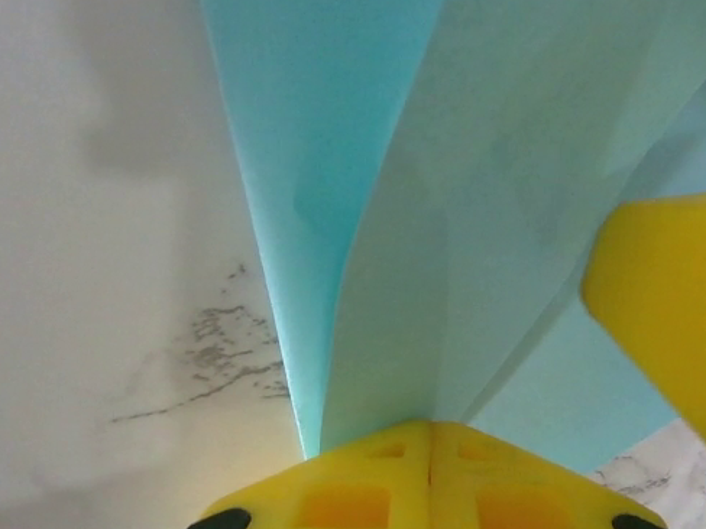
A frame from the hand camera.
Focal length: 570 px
I can touch the paper located at <476, 84> with my fingertips by moving 1 centimeter to the right, 6 centimeters up and 2 centimeters forward.
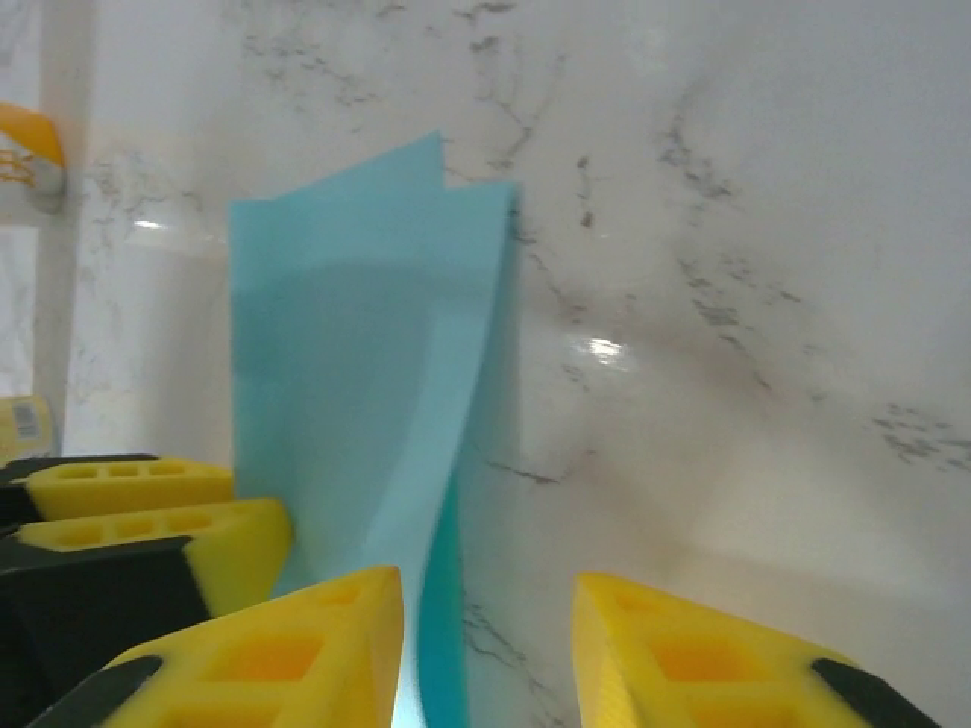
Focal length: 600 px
I can touch the creased teal sheet located at <366, 273> with my fingertips by moving 3 centimeters to the left, 3 centimeters up and 7 centimeters forward.
